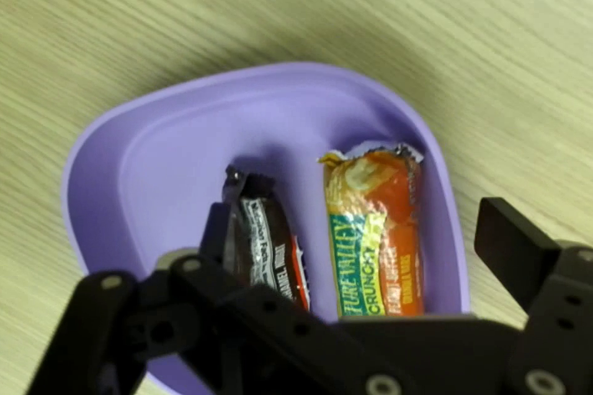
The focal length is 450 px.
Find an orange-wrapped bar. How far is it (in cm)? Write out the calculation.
Position in the image: (374, 240)
Edges: (329, 230), (418, 230)
Size in pixels = 418 - 329 = 89 px
Physical size ~ 3.7 cm
Distance from the camera = focal length * physical size / size in pixels = 450 * 3.7 / 89 = 18.7 cm
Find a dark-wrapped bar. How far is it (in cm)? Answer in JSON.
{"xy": [266, 240], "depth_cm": 20.5}
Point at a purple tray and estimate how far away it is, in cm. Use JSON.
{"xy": [167, 160], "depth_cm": 23.5}
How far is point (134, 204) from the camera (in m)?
0.250
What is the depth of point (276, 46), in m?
0.204
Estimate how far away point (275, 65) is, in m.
0.175
